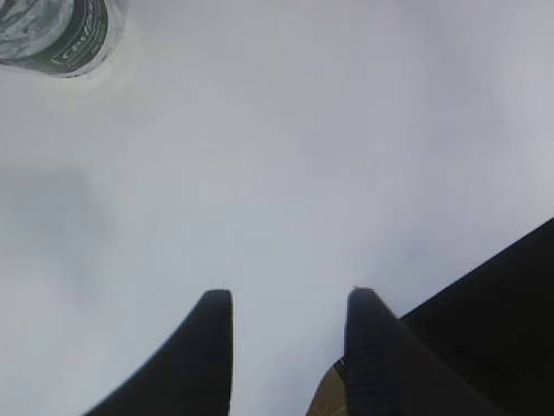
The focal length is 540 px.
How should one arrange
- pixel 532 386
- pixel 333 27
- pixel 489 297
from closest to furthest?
pixel 333 27, pixel 532 386, pixel 489 297

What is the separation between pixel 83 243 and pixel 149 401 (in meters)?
0.288

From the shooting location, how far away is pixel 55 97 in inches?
13.13

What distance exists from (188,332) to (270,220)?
24.9 centimetres

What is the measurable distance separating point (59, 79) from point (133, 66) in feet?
0.148

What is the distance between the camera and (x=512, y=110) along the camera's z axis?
34.1 centimetres

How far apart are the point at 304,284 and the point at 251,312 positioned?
0.127ft

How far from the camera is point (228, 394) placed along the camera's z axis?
0.117 metres

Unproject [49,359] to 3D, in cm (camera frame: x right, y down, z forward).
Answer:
(-14.5, 9.6, 35.5)

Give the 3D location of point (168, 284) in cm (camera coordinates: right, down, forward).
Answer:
(-6.9, 4.9, 35.1)

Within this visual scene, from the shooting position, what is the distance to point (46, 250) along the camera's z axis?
13.62 inches

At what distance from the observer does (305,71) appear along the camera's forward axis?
0.334 meters

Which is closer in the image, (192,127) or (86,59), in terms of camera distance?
(86,59)

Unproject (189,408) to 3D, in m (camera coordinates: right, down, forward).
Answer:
(-0.012, 0.027, 0.076)

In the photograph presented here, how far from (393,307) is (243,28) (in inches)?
7.87

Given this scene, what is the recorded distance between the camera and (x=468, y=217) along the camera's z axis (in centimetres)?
34.9

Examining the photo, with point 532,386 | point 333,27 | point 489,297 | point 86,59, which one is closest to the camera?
point 86,59

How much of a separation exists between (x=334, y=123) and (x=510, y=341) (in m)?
0.333

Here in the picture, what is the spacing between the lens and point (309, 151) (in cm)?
34.1

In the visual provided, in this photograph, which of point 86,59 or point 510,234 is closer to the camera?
point 86,59

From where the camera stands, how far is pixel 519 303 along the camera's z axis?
1.863ft

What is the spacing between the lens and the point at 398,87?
337 millimetres
